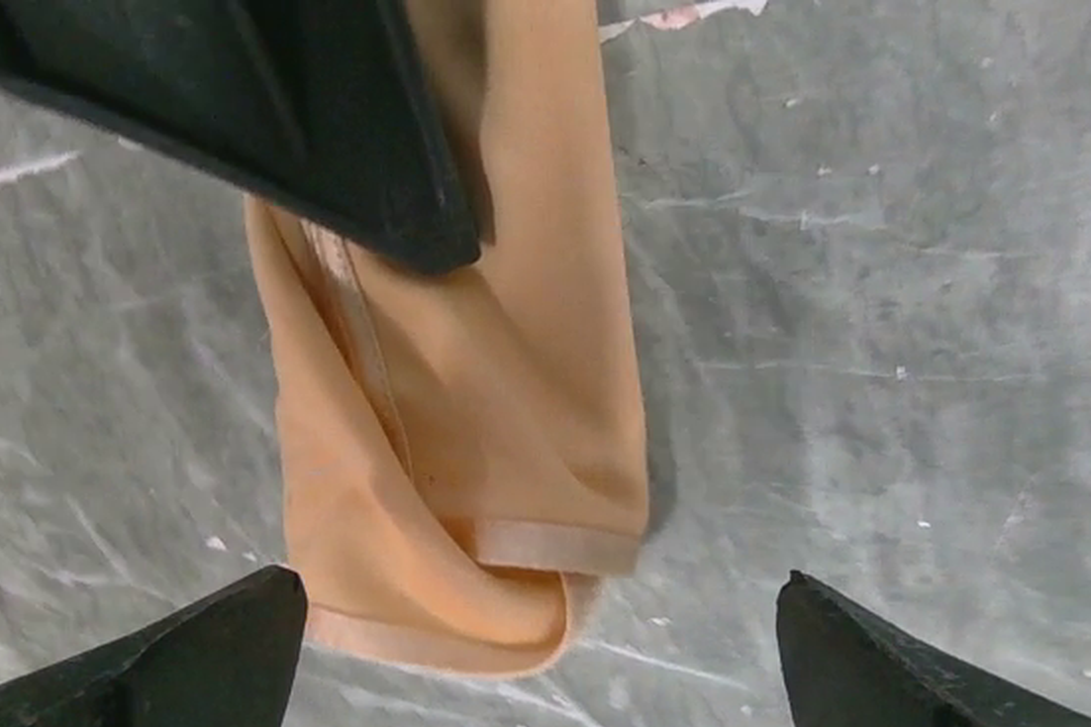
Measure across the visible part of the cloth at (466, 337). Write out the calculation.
Actual size ≈ 7.4 cm
Edge pixels: (273, 361), (631, 318)
Size in the image = √((631 - 273)² + (361 - 318)²) = 361 px
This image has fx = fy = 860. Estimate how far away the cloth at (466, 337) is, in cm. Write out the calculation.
Depth = focal length × actual size / size in the image = 860 × 7.4 / 361 = 17.6 cm
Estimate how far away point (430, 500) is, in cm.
17.4
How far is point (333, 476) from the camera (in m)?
0.17
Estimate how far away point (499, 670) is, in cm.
18.4
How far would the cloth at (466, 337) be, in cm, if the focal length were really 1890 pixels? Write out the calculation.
Depth = focal length × actual size / size in the image = 1890 × 7.4 / 361 = 38.7 cm
